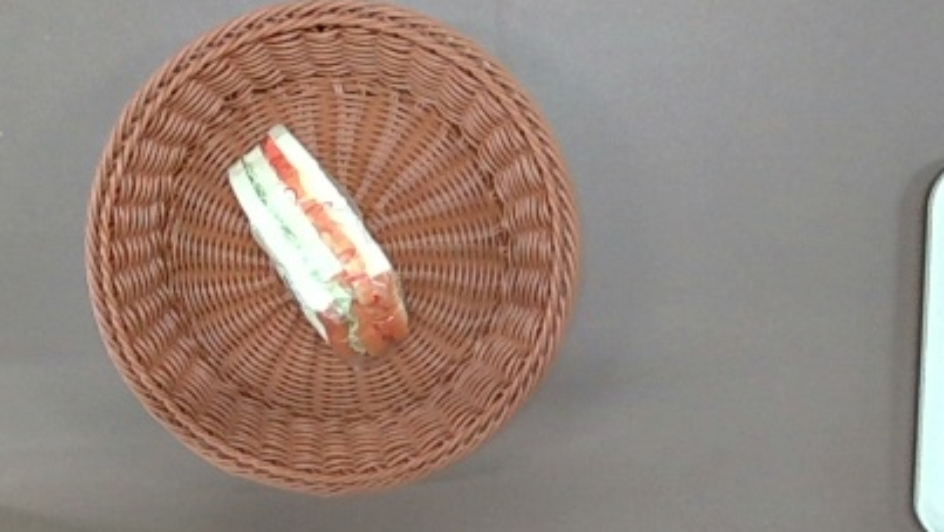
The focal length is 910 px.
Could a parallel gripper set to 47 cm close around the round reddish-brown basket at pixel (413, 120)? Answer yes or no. Yes.
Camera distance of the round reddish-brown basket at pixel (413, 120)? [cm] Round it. ~56 cm.
